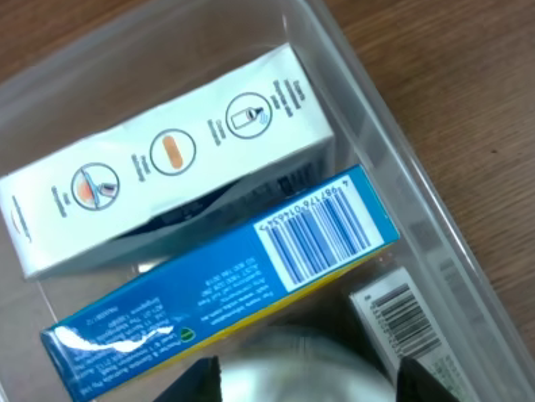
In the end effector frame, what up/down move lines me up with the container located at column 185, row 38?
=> Up by 2.3 in
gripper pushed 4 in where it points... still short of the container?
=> Yes
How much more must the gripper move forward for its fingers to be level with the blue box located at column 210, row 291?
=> About 1.5 in
